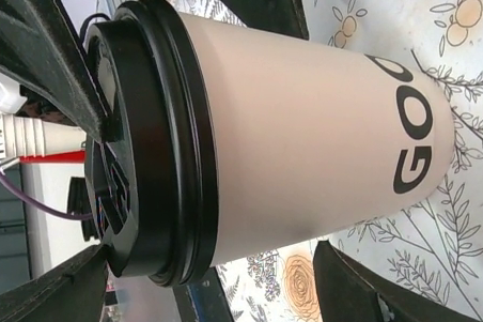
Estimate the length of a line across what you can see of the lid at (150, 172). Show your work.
Physical size ~ 8.0 cm
Opposite edges: (137, 1), (160, 284)
Apparent size = sqrt((160 - 137)**2 + (284 - 1)**2) = 284 px
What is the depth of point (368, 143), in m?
0.129
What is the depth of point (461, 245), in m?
0.157
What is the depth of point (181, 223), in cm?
10.5
